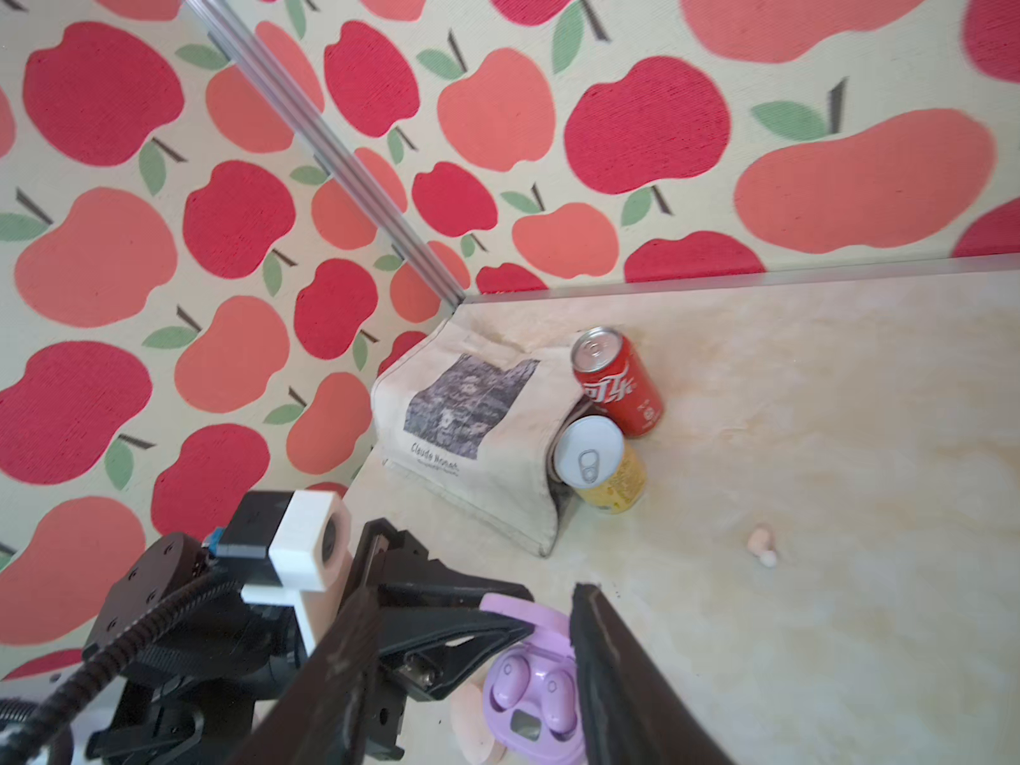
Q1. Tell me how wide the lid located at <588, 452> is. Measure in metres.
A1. Maybe 0.07m.

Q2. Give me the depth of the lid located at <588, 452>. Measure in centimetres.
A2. It's about 43cm away.

